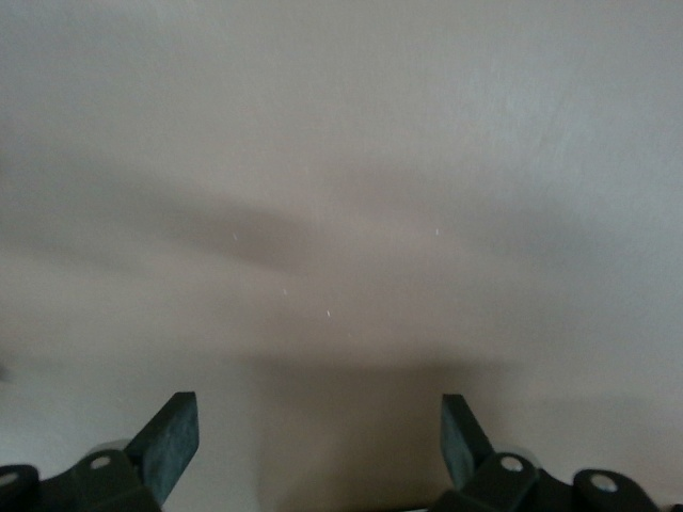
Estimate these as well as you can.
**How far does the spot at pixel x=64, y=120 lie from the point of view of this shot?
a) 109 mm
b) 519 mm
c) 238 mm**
c) 238 mm

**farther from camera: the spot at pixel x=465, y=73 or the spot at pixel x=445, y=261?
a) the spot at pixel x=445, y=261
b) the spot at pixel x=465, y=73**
a) the spot at pixel x=445, y=261

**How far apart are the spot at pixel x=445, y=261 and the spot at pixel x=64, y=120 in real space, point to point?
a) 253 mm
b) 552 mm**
a) 253 mm

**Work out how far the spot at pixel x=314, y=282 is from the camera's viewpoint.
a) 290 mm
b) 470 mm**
a) 290 mm

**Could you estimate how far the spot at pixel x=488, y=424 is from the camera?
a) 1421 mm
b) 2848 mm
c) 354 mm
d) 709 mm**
c) 354 mm

